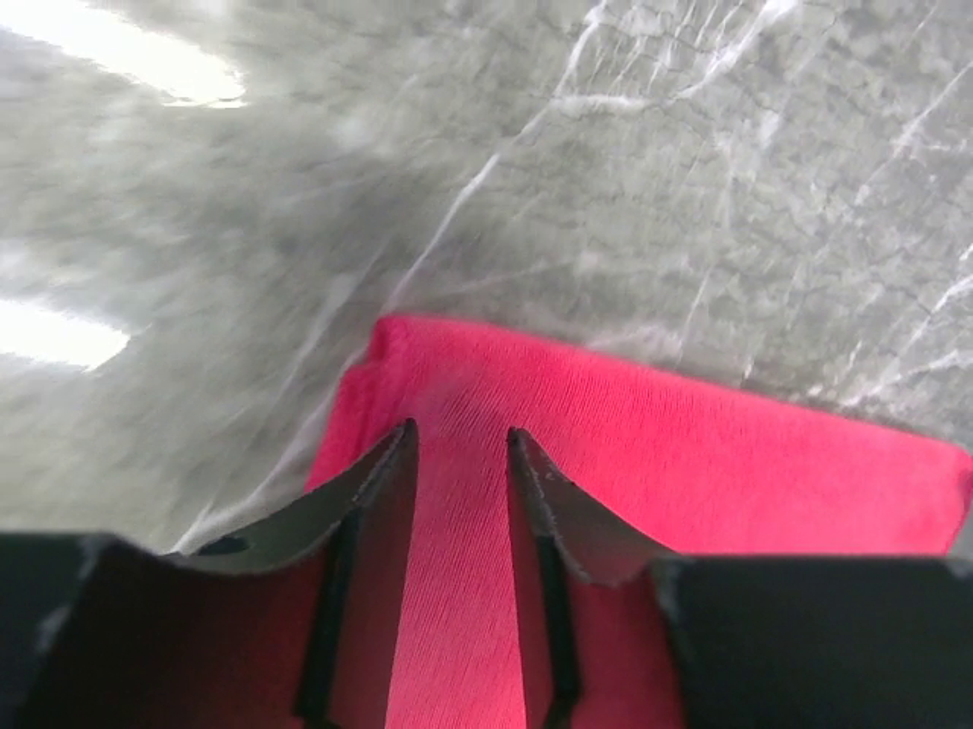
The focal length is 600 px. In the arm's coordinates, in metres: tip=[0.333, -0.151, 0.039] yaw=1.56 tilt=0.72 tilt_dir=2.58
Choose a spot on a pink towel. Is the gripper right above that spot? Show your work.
Pink towel: pixel (684, 457)
Going straight down, the gripper lands at: (432, 411)
Gap right in the picture ~ 0.090 m
Gap up in the picture ~ -0.028 m
Picture right, in the arm's axes = (cos(yaw), sin(yaw)) = (cos(1.56), sin(1.56)) = (0.011, 1.000)
Picture up, in the arm's axes = (-sin(yaw), cos(yaw)) = (-1.000, 0.011)
Move = gap right * picture right + gap up * picture up = 0.090 * (0.011, 1.000) + (-0.028) * (-1.000, 0.011) = (0.029, 0.090) m
Goal = tip + move = (0.333, -0.151) + (0.029, 0.090) = (0.362, -0.061) m
Distance to move = sqrt(0.029**2 + 0.090**2) = 0.095 m
Lined up (within 0.02 m)? 0.095 >= 0.02, so no
